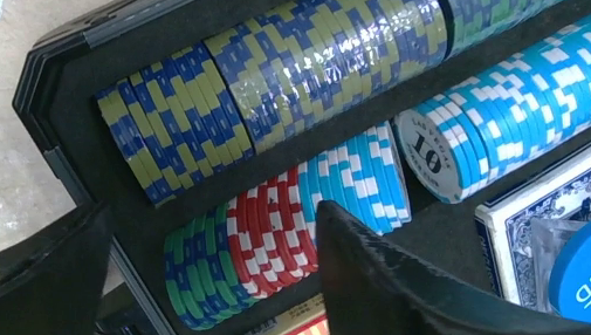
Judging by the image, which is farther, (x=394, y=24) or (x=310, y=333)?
(x=310, y=333)

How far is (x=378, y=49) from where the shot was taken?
0.14 meters

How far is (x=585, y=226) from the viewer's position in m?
0.20

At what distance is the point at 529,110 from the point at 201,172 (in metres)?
0.11

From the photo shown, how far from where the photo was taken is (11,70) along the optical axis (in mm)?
170

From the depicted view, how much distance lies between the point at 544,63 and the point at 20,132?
19.1 centimetres

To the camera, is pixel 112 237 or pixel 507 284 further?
pixel 507 284

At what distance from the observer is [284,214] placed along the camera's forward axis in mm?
162

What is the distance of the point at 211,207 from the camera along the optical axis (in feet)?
0.54

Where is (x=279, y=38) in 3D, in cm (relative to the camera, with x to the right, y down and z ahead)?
(-0.5, -3.6, 13.9)

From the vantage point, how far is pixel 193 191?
0.16 meters

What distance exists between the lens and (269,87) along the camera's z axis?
0.14 meters

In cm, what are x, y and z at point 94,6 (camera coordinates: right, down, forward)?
(-7.3, -5.9, 17.3)

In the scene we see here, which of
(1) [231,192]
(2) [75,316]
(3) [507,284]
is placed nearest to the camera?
(2) [75,316]

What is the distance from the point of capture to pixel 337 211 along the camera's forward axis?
0.443 feet

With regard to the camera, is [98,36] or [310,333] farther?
[310,333]

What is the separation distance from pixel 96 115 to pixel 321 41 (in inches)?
2.66

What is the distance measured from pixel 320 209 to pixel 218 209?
0.124ft

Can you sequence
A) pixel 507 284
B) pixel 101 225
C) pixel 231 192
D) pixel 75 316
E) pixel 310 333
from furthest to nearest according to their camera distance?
pixel 507 284
pixel 310 333
pixel 231 192
pixel 101 225
pixel 75 316

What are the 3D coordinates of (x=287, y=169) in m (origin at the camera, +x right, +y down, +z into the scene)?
(-0.003, 0.000, 0.168)

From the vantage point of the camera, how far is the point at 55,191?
0.19m

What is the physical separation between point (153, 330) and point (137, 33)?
0.10 metres

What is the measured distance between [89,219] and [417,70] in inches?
4.11
